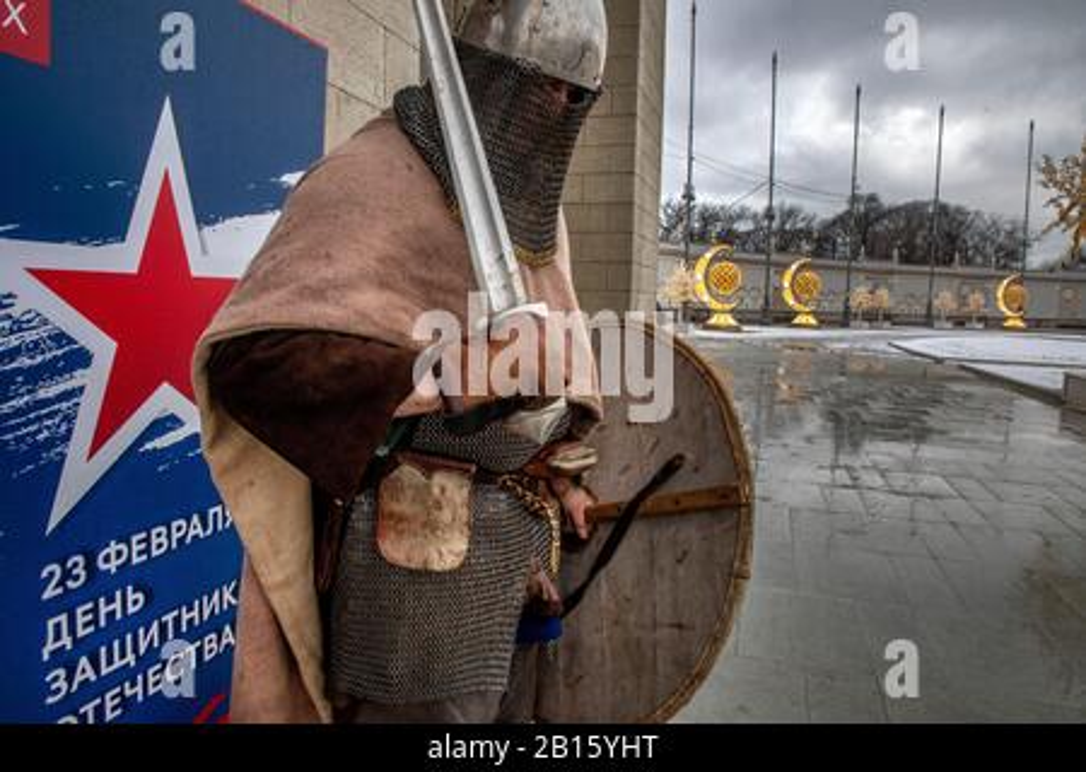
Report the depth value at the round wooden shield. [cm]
166

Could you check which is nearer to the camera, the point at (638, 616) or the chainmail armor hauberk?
chainmail armor hauberk

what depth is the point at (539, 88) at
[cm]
154

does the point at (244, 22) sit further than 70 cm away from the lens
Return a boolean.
True

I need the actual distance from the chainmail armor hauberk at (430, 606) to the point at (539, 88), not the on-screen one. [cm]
91

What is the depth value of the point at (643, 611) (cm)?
167

